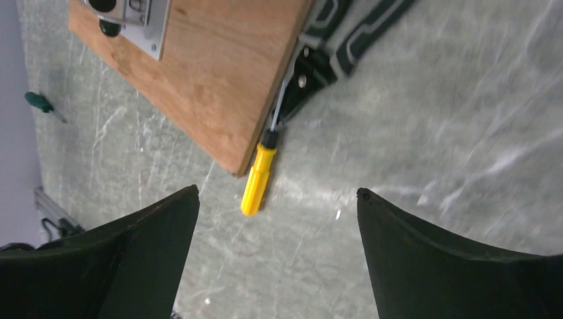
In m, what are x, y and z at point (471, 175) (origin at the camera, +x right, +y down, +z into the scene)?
(0.126, 0.012, 0.196)

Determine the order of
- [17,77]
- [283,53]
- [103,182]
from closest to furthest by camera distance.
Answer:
[283,53] < [103,182] < [17,77]

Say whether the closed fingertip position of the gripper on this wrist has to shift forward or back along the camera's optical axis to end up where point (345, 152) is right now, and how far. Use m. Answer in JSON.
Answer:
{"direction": "forward", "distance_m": 0.097}

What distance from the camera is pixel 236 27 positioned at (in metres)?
0.276

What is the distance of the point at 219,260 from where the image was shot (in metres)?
0.375

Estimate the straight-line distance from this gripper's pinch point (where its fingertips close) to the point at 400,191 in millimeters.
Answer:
122

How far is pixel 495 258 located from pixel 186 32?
340 mm

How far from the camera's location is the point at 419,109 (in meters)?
0.207

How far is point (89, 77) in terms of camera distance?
504 mm

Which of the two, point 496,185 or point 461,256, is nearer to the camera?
point 461,256

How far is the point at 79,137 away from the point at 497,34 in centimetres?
67.9

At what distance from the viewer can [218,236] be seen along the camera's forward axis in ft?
1.203

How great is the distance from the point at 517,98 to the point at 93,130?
61.4 cm

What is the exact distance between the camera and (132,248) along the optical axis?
0.088m

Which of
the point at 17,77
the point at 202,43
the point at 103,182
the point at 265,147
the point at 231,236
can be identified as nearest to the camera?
the point at 265,147

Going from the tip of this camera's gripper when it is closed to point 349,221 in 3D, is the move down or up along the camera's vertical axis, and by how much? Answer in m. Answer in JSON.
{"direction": "down", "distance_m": 0.038}

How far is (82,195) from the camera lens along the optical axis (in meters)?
0.619

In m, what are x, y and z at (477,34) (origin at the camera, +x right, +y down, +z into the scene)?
(0.120, -0.078, 0.180)

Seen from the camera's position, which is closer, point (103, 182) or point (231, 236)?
point (231, 236)

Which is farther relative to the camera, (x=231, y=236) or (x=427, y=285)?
(x=231, y=236)

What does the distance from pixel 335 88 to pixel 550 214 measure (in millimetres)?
167

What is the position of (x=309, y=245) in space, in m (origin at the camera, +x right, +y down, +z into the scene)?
(0.023, 0.087, 0.286)

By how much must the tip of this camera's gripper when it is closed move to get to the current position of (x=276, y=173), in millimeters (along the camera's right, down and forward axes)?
(-5, -3, 145)

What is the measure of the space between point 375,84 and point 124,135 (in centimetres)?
41.0

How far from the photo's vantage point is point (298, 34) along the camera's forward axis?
24.6 centimetres

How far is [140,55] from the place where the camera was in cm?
37.6

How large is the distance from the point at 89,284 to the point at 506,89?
0.226 m
